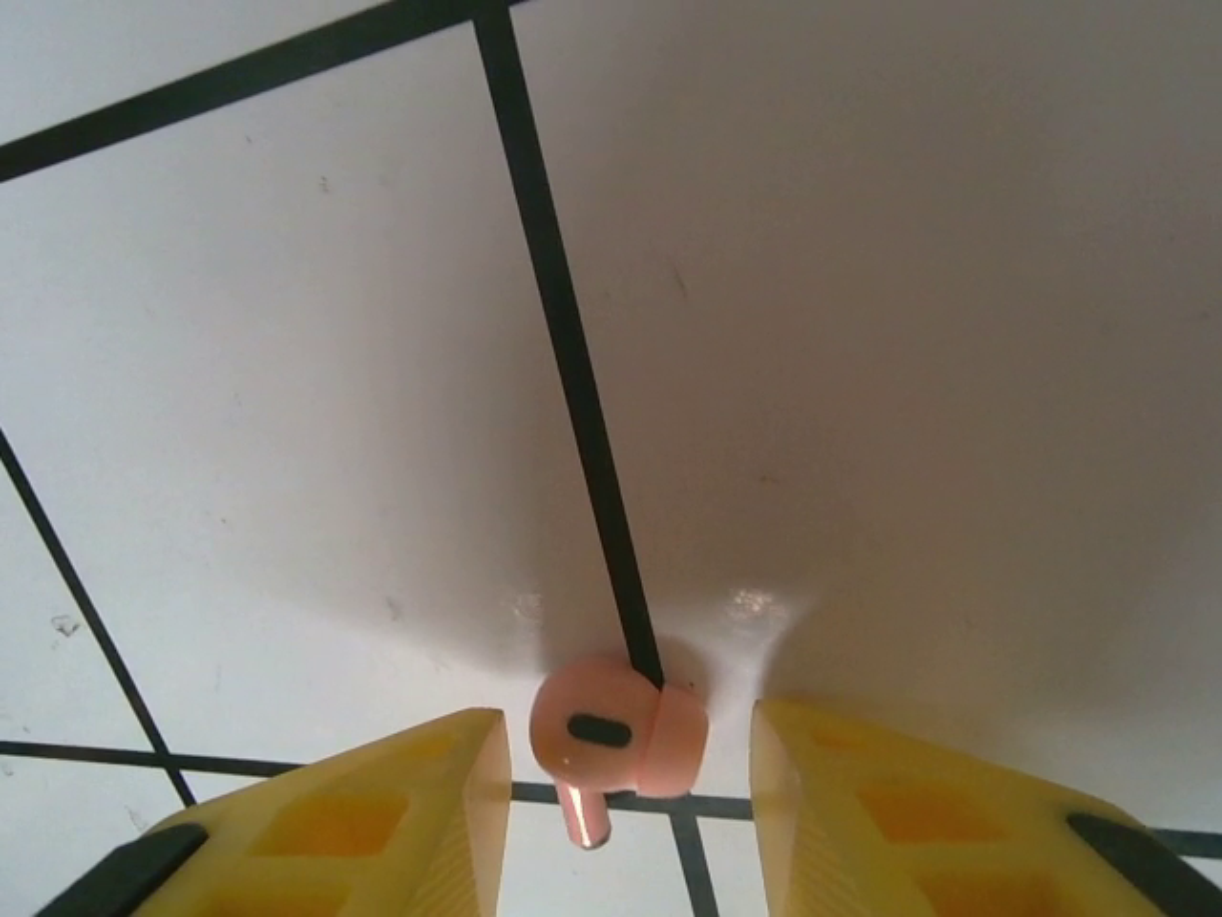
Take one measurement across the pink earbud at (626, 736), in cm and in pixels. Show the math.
Physical size ≈ 2.1 cm
Endpoints: (548, 771), (702, 704)
Apparent size = sqrt((702 - 548)^2 + (771 - 704)^2) = 168 px
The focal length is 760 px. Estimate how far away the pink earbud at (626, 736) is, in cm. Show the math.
Depth = focal length * physical size / apparent size = 760 * 2.1 / 168 = 9.5 cm
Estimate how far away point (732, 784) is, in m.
0.100
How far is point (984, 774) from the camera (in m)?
0.070
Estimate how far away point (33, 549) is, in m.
0.127
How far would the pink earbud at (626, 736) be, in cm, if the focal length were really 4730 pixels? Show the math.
Depth = focal length * physical size / apparent size = 4730 * 2.1 / 168 = 59.1 cm
